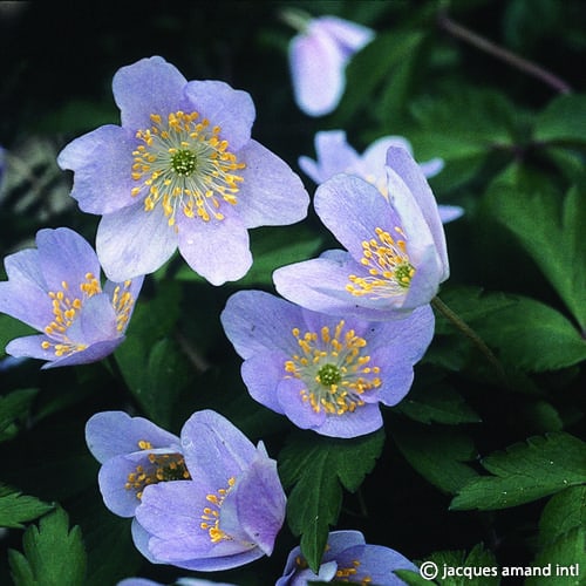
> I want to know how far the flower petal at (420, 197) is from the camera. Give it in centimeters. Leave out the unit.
20
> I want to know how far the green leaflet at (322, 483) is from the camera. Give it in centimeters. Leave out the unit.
20
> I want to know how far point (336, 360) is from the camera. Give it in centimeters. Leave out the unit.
21
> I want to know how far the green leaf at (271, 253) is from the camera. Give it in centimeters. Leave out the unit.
23
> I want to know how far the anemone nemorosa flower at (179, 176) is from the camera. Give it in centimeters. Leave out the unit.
22
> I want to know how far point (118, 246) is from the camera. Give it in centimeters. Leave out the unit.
21
